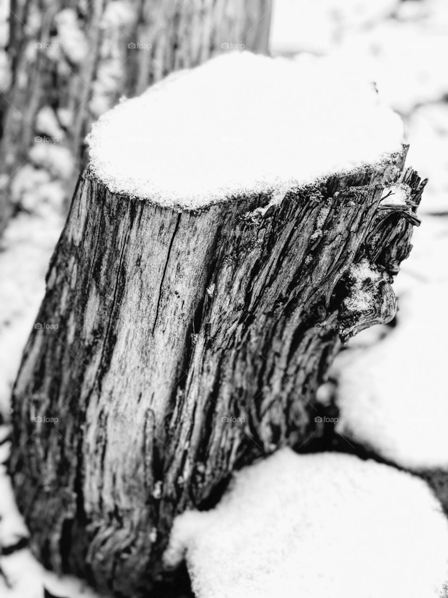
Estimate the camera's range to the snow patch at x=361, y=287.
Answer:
About 44.8 centimetres.
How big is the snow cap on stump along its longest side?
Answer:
About 19.4 centimetres.
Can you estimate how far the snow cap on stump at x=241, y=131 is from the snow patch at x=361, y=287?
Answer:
About 13.0 centimetres.
